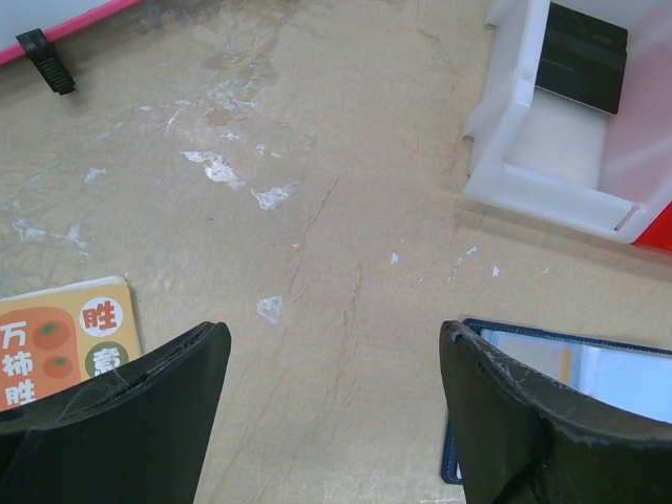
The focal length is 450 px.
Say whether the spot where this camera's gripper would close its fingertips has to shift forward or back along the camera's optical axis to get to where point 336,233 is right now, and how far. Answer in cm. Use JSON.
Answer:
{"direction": "forward", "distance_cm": 14.3}

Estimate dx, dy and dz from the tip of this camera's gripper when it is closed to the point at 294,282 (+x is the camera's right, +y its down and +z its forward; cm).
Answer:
(-2.4, -0.7, 13.5)

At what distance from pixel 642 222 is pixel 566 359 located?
101mm

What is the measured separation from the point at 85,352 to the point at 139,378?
0.189 meters

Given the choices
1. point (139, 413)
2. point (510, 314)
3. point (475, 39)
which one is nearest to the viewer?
point (139, 413)

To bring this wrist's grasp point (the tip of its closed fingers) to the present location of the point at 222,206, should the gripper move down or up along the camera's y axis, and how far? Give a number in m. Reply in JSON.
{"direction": "up", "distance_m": 0.055}

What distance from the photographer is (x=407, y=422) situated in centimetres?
28.1

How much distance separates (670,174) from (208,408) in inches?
11.01

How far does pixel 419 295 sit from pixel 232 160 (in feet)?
0.485

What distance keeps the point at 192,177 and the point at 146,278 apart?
2.65 inches

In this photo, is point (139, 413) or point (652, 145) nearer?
point (139, 413)

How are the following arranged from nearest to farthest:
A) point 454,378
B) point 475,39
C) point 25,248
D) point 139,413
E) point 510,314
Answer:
point 139,413, point 454,378, point 25,248, point 510,314, point 475,39

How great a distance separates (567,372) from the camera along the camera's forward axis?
29.3 centimetres

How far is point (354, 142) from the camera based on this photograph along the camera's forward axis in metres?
0.301

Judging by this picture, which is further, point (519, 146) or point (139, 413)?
point (519, 146)

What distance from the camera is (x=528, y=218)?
1.017ft

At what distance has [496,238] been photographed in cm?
30.5

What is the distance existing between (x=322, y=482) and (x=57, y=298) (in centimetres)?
18.5

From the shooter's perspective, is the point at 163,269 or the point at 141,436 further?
the point at 163,269

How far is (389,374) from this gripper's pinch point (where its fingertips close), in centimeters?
14.8

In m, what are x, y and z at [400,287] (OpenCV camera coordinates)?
(0.042, 0.023, 0.292)

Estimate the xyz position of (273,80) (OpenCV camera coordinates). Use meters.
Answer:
(-0.041, -0.113, 0.299)

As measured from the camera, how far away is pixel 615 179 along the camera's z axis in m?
0.301

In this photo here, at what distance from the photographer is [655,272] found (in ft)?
1.044

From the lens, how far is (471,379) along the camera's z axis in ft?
0.357

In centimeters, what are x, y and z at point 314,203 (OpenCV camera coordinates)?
(-1.3, -3.1, 29.2)

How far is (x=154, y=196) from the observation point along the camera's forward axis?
11.00 inches
